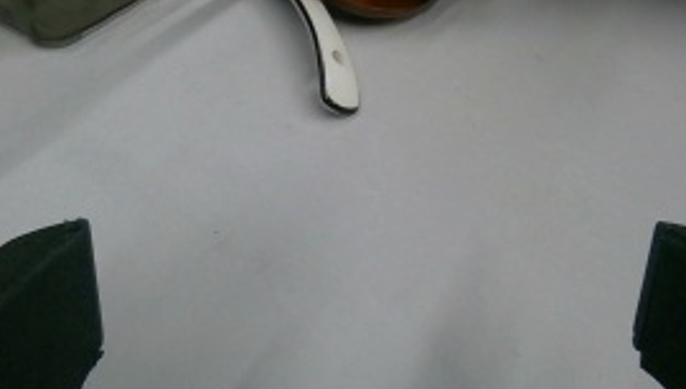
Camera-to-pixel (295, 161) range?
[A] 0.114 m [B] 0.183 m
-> B
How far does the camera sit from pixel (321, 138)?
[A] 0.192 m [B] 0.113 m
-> A
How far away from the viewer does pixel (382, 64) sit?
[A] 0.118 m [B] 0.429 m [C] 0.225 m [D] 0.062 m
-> C
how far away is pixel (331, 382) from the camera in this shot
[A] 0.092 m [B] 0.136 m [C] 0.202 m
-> B
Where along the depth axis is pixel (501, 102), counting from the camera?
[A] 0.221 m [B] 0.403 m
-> A
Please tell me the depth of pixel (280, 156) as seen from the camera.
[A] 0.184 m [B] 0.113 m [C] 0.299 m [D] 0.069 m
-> A
